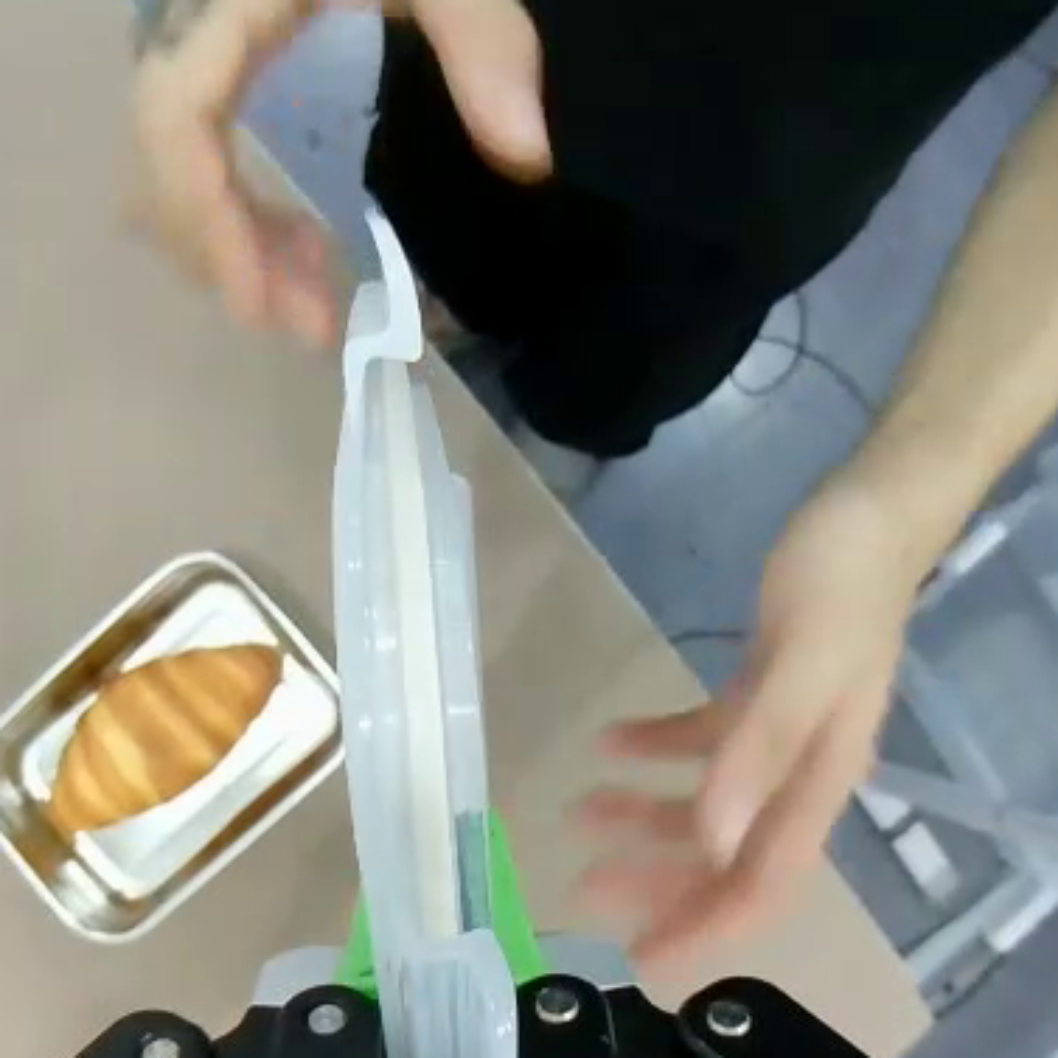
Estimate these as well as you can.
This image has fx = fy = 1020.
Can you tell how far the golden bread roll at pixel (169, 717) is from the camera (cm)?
around 49.0 cm

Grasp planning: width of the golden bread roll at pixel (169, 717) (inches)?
around 2.6 in

